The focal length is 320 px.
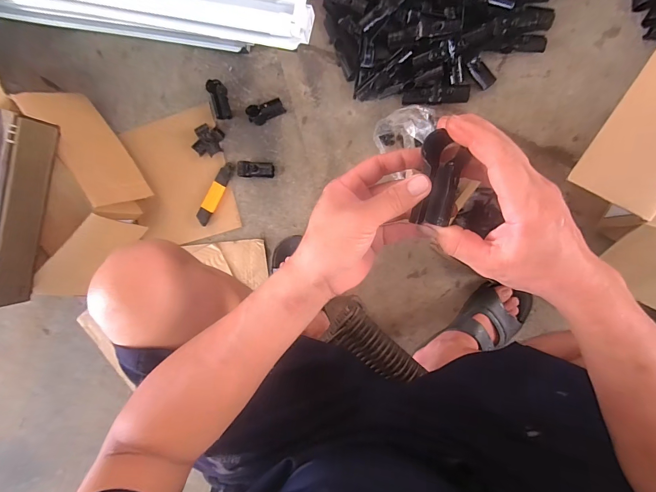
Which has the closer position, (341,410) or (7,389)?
(341,410)

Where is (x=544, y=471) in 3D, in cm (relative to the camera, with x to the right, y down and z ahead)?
(22.8, 23.8, 34.3)

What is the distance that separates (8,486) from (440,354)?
1347 millimetres

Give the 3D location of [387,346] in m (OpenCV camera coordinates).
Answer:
(0.097, 0.162, 0.523)

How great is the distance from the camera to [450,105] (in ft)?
2.182

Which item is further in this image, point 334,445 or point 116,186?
point 116,186

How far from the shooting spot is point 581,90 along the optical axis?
0.644 metres

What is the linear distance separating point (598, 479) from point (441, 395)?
0.526 ft

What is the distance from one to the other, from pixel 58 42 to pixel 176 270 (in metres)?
0.838

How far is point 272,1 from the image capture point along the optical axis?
542 mm

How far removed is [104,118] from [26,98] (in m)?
0.140

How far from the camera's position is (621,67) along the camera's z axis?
62.4 cm

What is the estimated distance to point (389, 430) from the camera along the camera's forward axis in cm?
41.5

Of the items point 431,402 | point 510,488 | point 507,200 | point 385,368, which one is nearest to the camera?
point 507,200

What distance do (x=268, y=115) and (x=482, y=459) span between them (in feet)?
2.323

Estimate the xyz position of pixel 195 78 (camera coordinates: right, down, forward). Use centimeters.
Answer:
(-30.9, -39.2, 75.9)

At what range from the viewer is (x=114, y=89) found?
2.587ft

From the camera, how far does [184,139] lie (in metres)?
0.728

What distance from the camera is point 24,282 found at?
683 mm

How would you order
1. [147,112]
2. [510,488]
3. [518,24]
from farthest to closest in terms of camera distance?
[147,112], [518,24], [510,488]

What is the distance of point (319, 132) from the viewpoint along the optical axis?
0.718 metres

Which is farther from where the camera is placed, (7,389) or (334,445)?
(7,389)

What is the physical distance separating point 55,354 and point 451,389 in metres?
0.989
